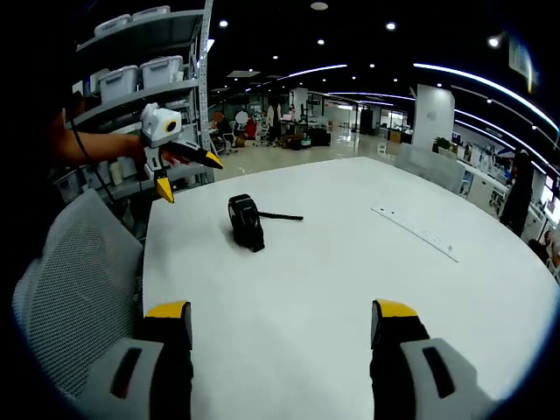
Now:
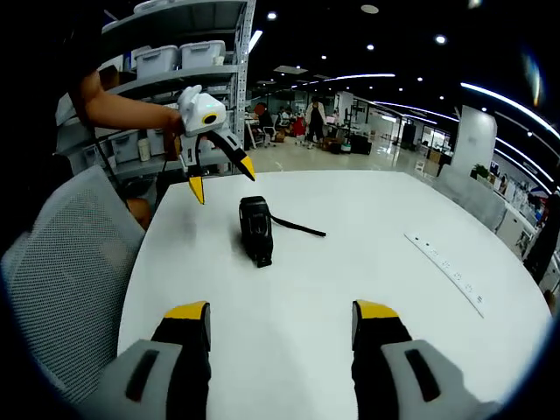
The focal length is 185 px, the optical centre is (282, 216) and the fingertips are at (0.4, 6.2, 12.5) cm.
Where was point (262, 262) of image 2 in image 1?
[257, 247]
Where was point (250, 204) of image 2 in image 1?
[239, 201]
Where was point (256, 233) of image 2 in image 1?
[249, 223]
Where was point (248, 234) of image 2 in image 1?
[240, 226]
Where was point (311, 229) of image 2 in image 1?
[290, 216]
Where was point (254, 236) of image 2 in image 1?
[246, 227]
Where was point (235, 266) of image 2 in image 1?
[234, 255]
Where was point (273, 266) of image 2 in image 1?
[266, 249]
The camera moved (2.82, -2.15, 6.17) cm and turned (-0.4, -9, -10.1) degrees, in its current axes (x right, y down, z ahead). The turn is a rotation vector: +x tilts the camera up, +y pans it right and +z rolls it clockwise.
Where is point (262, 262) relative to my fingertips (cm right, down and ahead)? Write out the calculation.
Match in image 1: (257, 247)
Lens distortion: small
With the camera's turn undone = (257, 247) rotated by (0.4, 9, 10.1) degrees = (281, 243)
Parallax in x = 281 - 262 = 19 px
Pixels from centre = 281 - 282 = -1 px
Depth = (focal length · move right - pixels from centre · move ahead) / parallax = (185 · 2.82 - (-1) · 6.17) / 19 = (521.7 - (-6.17)) / 19 = 527.87 / 19 = 27.8 cm
Right of the camera = (x - centre x) · depth / focal length = (262 - 282) · 27.8 / 185 = -3.0 cm
Down from the camera = (y - centre y) · depth / focal length = (262 - 216) · 27.8 / 185 = 6.9 cm
Offset = (right, down, depth) - fingertips = (-3.0, 6.9, 27.8) - (0.4, 6.2, 12.5) = (-3.4, 0.7, 15.3) cm
Between the fingers? no
